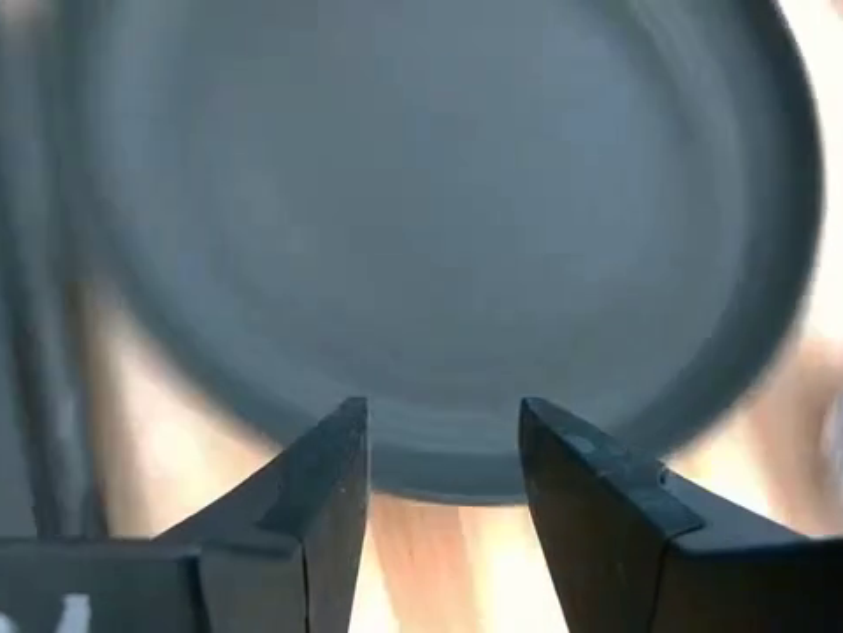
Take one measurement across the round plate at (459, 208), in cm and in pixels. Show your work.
Physical span ≈ 26.5 cm
Edges: (104, 251), (812, 251)
Span in the image = 812 - 104 = 708 px
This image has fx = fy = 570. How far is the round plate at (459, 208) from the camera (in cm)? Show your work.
Distance = focal length * physical span / span in the image = 570 * 26.5 / 708 = 21.3 cm
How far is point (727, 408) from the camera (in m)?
0.204
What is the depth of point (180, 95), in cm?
18.9
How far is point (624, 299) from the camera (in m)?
0.209
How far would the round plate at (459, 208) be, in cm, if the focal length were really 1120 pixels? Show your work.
Distance = focal length * physical span / span in the image = 1120 * 26.5 / 708 = 41.9 cm
